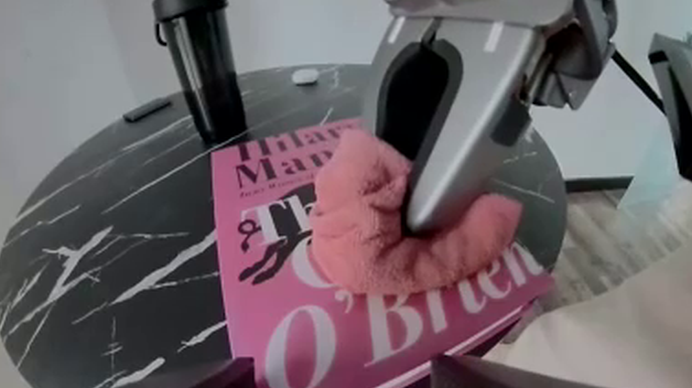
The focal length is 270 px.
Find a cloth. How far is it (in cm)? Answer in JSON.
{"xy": [372, 215], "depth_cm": 11.7}
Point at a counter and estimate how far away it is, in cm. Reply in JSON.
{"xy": [107, 251], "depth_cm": 20.2}
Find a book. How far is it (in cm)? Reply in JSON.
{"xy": [304, 363], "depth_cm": 10.6}
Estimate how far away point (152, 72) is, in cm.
79.0
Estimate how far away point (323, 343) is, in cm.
11.2
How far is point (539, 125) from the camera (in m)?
1.032
